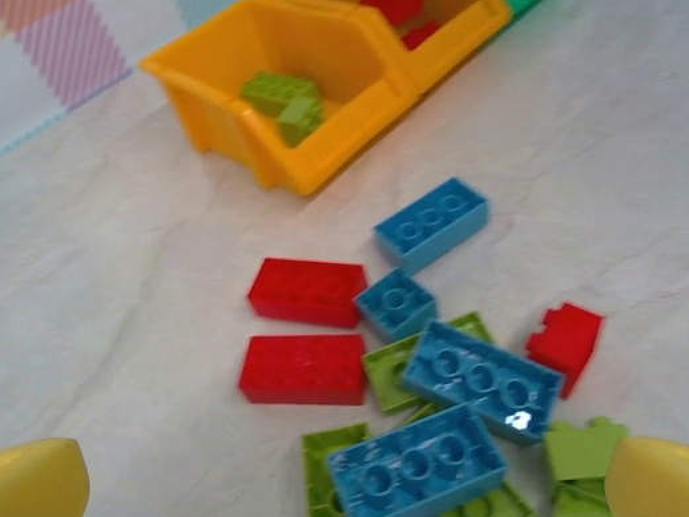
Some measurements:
### which one is more distant the point at <536, 367> or the point at <439, 157>
the point at <439, 157>

### Compute the depth of the point at <431, 432> in camera coordinates.
0.215m

### The point at <365, 15> or the point at <539, 253>: which one is farther away from the camera?
the point at <365, 15>

### Is the point at <482, 413> less than 0.5m from the camera?
yes

### From where this photo was taken, how far away is the point at <381, 358>?
0.264m

